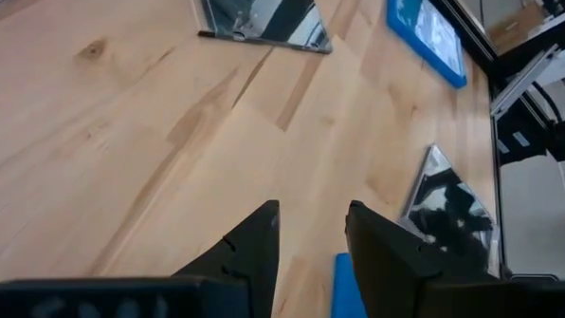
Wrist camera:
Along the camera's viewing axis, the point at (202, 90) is 20.8 cm out.
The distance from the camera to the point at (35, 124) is 14.9 cm.
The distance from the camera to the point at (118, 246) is 15.2 cm.
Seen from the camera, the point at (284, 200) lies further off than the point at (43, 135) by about 6.6 cm.
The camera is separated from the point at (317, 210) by 23.0 cm.
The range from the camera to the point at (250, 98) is 22.9 cm.
